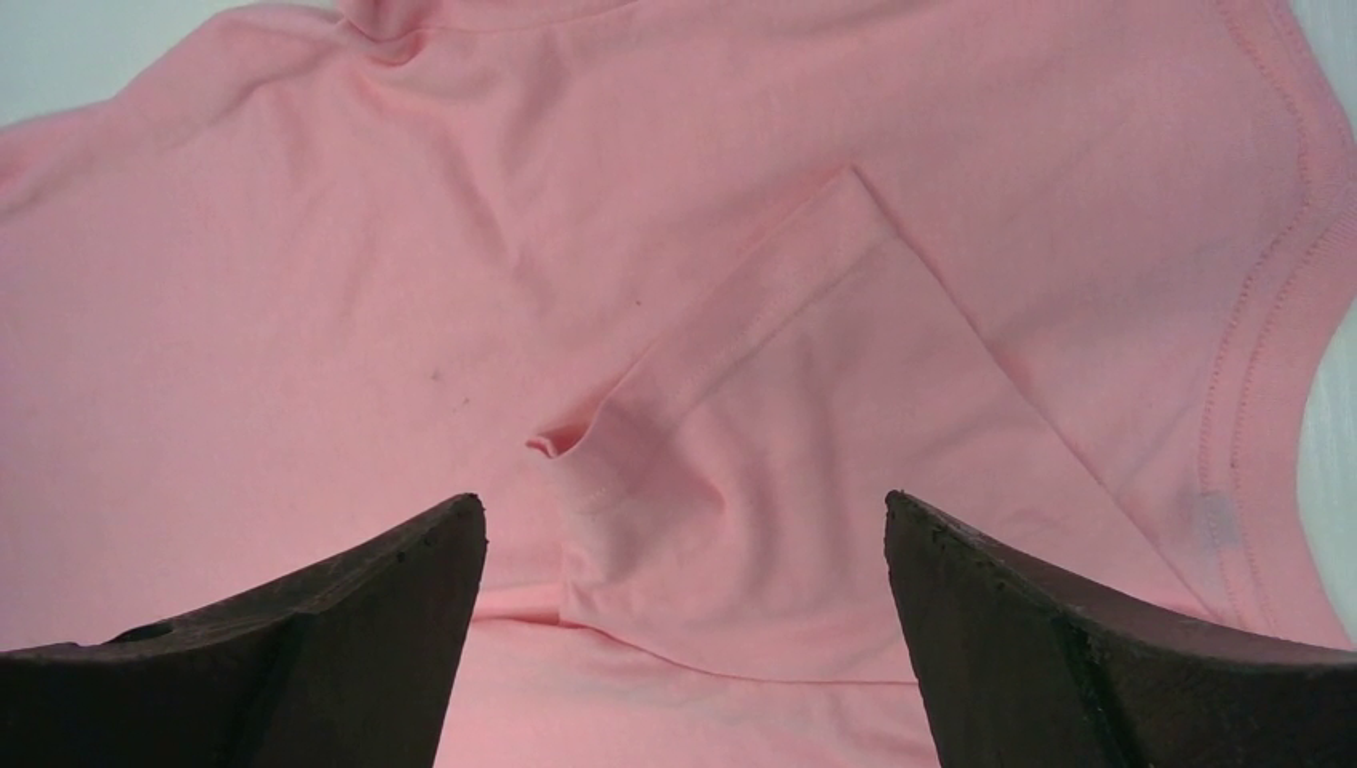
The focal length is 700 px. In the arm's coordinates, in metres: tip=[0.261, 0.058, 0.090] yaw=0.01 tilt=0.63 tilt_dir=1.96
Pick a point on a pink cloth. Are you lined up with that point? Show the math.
Pink cloth: pixel (799, 255)
Spot straight below the gripper: (747, 421)
Offset right in the picture ≈ 0.015 m
Offset up in the picture ≈ 0.052 m
Picture right, in the arm's axes = (cos(yaw), sin(yaw)) = (cos(0.01), sin(0.01)) = (1.000, 0.010)
Picture up, in the arm's axes = (-sin(yaw), cos(yaw)) = (-0.010, 1.000)
Move = offset right · picture right + offset up · picture up = 0.015 · (1.000, 0.010) + 0.052 · (-0.010, 1.000) = (0.014, 0.052) m
New position = tip + move = (0.261, 0.058) + (0.014, 0.052) = (0.275, 0.110) m
Length of the move = √(0.014² + 0.052²) = 0.054 m
Lined up (within 0.02 m)? 0.054 ≥ 0.02, so no
